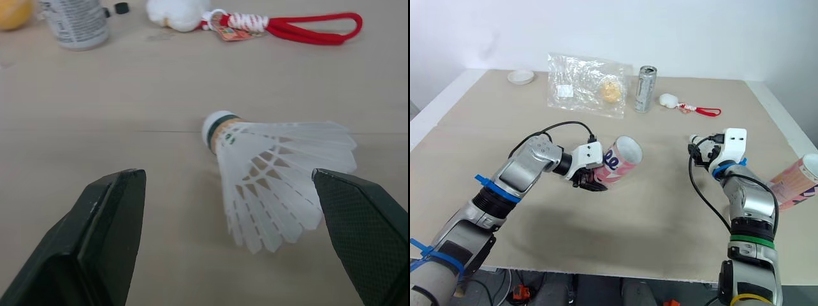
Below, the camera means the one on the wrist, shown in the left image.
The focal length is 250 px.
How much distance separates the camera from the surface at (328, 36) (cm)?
22.5 cm
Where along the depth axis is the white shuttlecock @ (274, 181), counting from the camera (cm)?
12.5 cm
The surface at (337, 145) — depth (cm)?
13.8 cm
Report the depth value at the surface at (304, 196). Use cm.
11.8 cm
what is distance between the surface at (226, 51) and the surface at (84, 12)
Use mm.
144 mm
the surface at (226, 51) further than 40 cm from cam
no
